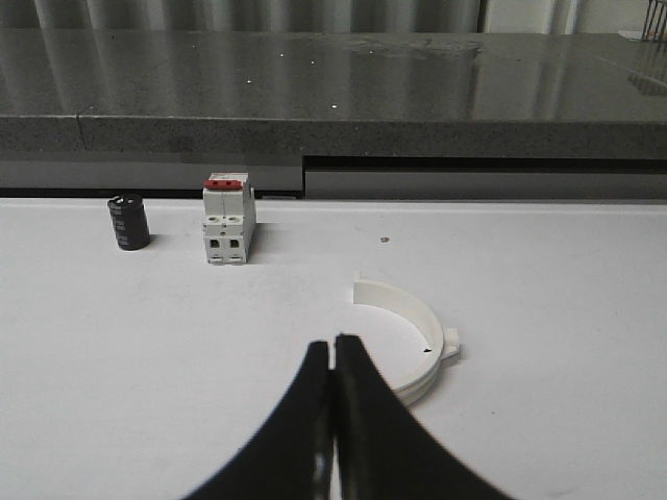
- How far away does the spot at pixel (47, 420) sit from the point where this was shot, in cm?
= 31.8
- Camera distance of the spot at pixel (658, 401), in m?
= 0.333
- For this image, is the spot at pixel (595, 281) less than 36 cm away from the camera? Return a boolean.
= False
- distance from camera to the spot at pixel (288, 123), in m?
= 0.527
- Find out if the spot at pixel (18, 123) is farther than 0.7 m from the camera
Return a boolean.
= False
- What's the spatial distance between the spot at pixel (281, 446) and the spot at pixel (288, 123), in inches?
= 18.9
